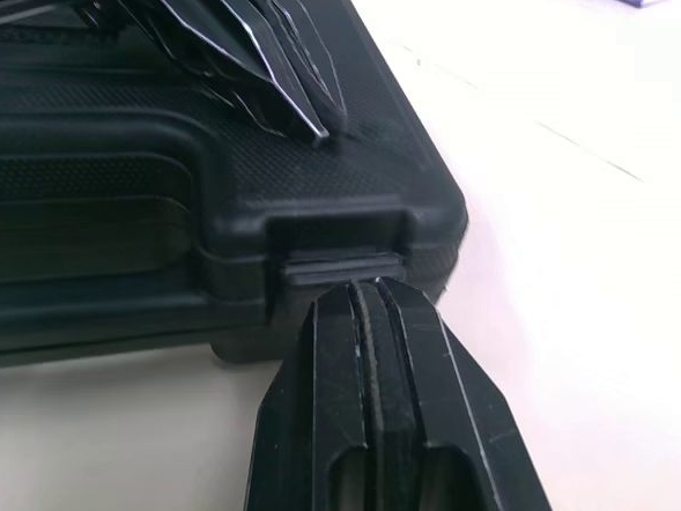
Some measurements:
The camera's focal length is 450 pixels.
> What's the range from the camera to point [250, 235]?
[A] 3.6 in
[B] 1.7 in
[A] 3.6 in
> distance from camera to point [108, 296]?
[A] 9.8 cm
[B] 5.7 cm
[A] 9.8 cm
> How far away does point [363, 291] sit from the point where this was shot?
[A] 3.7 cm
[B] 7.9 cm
[B] 7.9 cm
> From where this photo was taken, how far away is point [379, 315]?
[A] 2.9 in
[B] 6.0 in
[A] 2.9 in
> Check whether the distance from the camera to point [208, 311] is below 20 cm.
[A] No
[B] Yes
[B] Yes
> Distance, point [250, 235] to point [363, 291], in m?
0.028 m.
